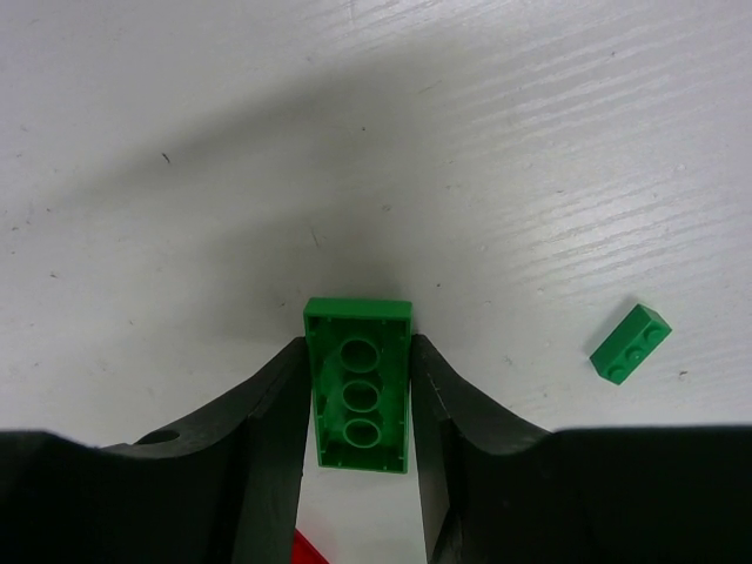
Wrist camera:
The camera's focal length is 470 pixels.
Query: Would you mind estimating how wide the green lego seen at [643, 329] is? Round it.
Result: I'd say 1 cm.
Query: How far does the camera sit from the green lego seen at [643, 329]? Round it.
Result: About 14 cm.
